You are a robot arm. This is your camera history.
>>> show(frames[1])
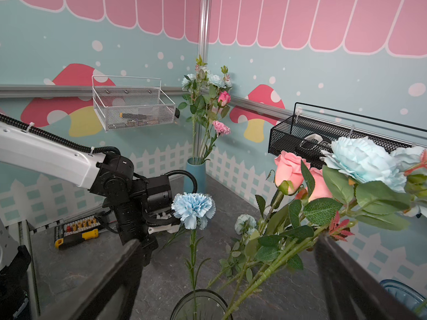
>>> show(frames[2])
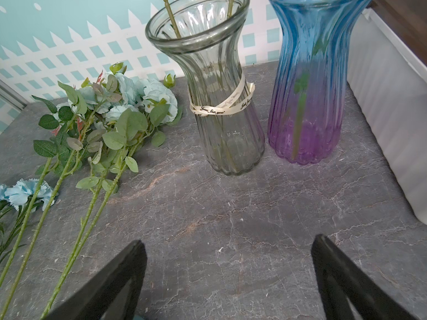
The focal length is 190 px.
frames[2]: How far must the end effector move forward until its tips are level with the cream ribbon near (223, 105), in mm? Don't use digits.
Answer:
One hundred forty-seven millimetres
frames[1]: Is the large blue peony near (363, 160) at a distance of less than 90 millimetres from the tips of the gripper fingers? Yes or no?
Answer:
No
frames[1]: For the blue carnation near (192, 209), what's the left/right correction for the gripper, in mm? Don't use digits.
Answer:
Fifty-three millimetres to the left
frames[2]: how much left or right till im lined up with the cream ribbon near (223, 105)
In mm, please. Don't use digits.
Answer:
Four millimetres to the left
